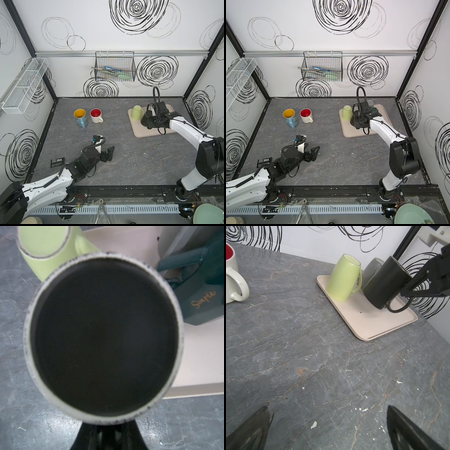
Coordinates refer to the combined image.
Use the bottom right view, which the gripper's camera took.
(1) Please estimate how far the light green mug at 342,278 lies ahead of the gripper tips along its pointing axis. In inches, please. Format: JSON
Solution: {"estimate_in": 12.9}
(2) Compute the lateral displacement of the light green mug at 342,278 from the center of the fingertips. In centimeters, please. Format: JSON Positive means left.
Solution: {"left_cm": -4.0}
